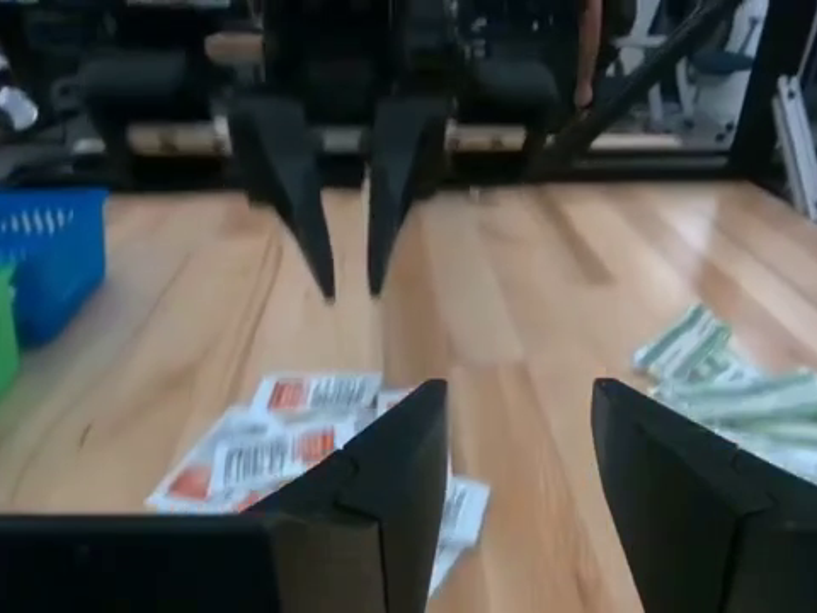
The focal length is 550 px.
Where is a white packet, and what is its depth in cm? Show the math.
Position in the image: (293, 394)
Edges: (254, 396), (376, 393)
Size in pixels = √((376 - 254)² + (396 - 393)²) = 122 px
Real size ≈ 6.3 cm
Depth = focal length × real size / size in pixels = 550 × 6.3 / 122 = 28.4 cm
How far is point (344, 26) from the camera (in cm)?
23.0
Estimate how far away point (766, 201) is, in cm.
55.2
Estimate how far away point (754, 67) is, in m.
0.555
